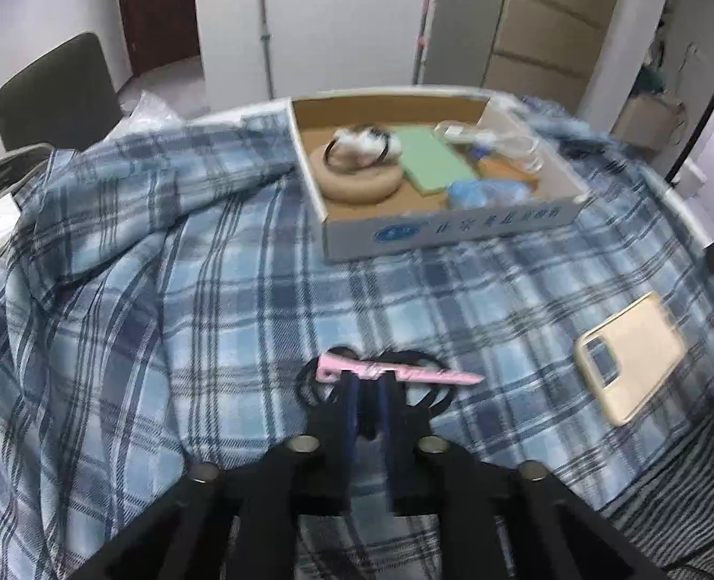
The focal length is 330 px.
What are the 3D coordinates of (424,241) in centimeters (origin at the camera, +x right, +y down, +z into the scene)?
(4.6, -3.4, 22.2)

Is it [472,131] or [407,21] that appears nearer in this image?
[472,131]

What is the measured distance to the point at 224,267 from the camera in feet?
0.69

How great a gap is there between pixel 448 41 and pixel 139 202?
52.04 inches

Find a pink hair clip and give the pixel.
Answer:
(400, 370)

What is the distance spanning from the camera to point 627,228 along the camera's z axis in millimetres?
262

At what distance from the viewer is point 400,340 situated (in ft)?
0.62

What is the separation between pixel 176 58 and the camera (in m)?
2.55

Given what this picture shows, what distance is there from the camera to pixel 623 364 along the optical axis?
182 mm

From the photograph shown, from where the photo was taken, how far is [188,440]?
137 millimetres

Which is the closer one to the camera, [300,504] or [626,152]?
[300,504]

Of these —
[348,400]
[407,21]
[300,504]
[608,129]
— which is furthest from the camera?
[608,129]

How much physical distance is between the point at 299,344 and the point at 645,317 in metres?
0.29

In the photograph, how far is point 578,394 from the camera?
0.17 m

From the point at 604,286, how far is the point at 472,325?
14.7cm

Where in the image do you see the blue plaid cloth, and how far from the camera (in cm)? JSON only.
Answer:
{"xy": [208, 309], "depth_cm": 19.1}

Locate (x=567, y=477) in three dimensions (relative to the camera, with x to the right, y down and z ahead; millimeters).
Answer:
(123, 111, 140)

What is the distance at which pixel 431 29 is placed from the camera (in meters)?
1.05

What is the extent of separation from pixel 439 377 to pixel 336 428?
90mm
